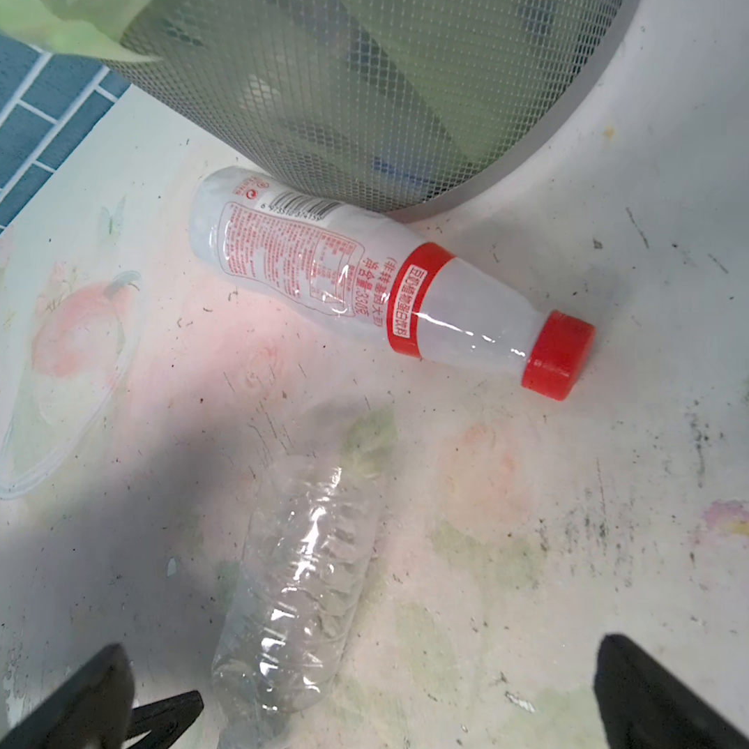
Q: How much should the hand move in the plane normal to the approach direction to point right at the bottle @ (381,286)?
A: 0.012 m right, 0.037 m up
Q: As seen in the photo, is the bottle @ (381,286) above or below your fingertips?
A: above
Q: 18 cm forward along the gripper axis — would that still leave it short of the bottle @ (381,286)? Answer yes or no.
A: no
